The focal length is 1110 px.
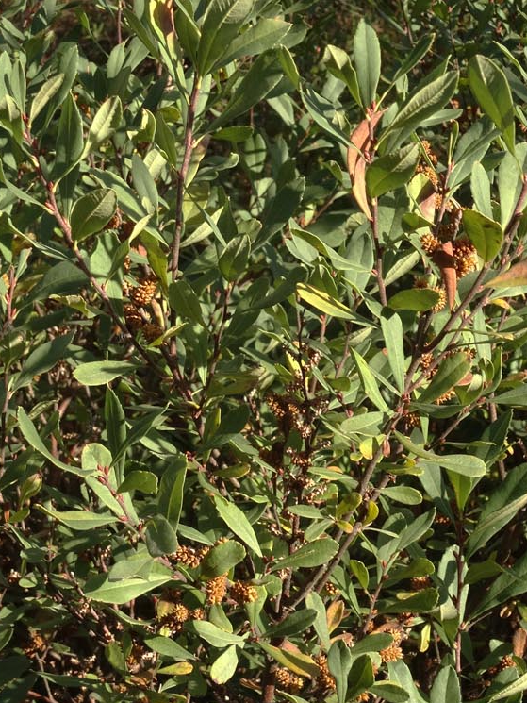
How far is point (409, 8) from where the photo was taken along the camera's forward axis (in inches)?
86.7

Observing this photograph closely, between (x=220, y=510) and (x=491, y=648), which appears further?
(x=491, y=648)

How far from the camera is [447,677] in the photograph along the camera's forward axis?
1.08 metres

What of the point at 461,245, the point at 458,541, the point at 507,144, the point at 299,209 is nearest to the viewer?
the point at 507,144

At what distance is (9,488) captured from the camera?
1.50m

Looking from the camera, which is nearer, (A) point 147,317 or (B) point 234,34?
(B) point 234,34

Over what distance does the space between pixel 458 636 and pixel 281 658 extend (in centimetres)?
28

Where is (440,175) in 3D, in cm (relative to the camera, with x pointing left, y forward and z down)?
(-21, 128, -21)

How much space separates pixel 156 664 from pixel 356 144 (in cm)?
77

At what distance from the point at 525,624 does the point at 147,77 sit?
1250 mm

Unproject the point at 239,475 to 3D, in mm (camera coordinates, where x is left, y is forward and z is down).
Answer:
(26, 1221, 134)

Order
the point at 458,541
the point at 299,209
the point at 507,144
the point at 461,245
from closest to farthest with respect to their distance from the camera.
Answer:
1. the point at 507,144
2. the point at 461,245
3. the point at 458,541
4. the point at 299,209

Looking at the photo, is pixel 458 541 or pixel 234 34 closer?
pixel 234 34

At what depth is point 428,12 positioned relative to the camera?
231 centimetres

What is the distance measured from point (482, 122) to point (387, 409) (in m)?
0.36

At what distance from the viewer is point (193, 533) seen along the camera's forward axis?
3.76ft

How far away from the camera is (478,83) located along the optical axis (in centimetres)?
88

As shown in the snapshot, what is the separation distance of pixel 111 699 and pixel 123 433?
45cm

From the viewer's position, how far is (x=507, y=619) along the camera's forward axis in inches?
65.1

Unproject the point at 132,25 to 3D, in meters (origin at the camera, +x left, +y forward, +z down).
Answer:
(0.13, 1.10, -0.33)

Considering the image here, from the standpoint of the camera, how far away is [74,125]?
41.7 inches

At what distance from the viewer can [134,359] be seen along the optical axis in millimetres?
1377

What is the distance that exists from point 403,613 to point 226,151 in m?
1.47
